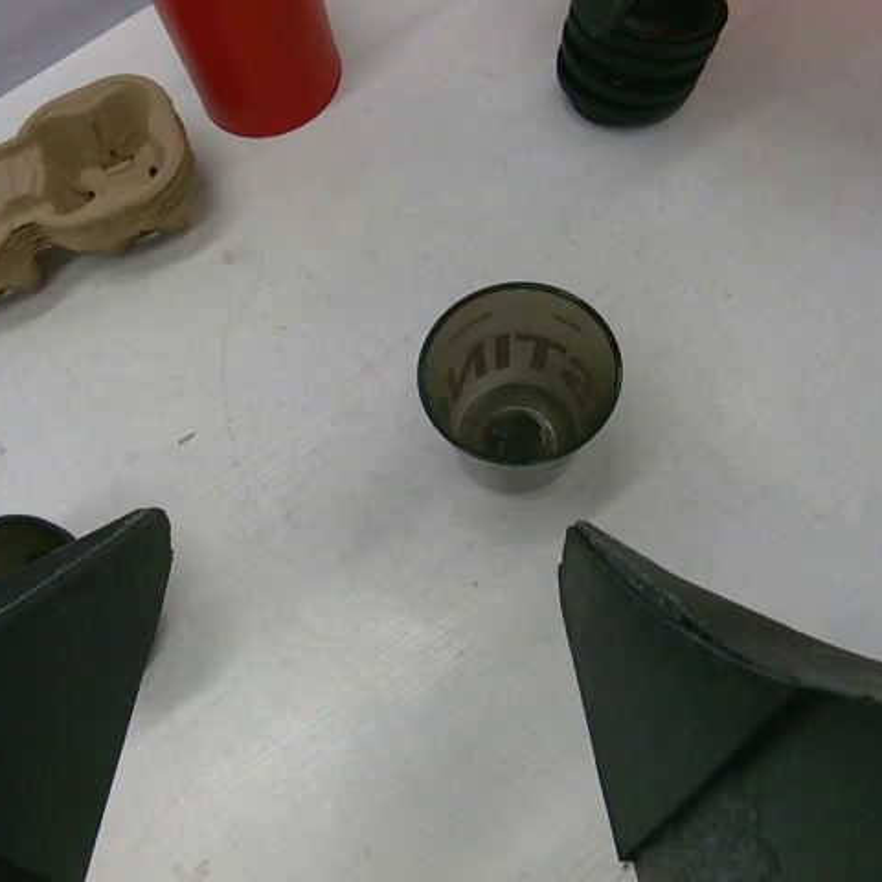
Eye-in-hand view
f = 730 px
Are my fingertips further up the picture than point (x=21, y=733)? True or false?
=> True.
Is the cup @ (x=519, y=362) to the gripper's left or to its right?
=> right
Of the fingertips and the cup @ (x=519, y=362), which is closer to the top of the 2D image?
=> The cup @ (x=519, y=362).
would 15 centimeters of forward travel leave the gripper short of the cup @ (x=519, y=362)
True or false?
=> True.
